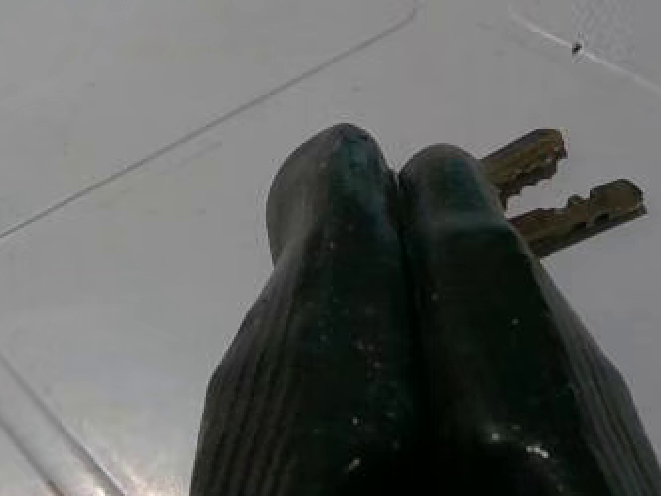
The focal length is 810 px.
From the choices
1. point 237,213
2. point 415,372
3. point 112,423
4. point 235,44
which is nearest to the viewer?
point 415,372

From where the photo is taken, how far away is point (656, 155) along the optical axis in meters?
0.13

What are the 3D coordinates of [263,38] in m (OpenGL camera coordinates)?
(-0.013, 0.041, -0.155)

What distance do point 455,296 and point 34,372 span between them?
2.69 inches

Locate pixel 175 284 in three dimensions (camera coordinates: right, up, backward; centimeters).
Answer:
(-2.3, -0.5, -12.0)

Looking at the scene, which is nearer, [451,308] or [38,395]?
[451,308]

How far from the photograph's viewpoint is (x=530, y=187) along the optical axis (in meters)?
0.13

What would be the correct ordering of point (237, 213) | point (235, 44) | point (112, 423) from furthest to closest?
point (235, 44), point (237, 213), point (112, 423)

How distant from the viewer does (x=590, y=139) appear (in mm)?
135

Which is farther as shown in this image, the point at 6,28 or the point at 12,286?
the point at 6,28

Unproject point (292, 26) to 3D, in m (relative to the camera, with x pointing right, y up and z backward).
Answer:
(-0.008, 0.044, -0.157)

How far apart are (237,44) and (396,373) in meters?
0.11

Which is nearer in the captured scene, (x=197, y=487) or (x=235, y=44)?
(x=197, y=487)

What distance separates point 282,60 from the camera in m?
0.15

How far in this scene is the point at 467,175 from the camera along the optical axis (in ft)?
0.29

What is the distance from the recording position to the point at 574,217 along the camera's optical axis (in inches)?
4.85

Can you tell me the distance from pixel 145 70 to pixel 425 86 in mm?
53

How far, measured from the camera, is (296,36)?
15.5 centimetres

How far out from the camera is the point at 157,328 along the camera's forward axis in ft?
0.38

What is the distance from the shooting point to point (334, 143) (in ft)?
0.33

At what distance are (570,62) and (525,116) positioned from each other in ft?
0.06

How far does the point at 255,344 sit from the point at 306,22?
10.4 centimetres
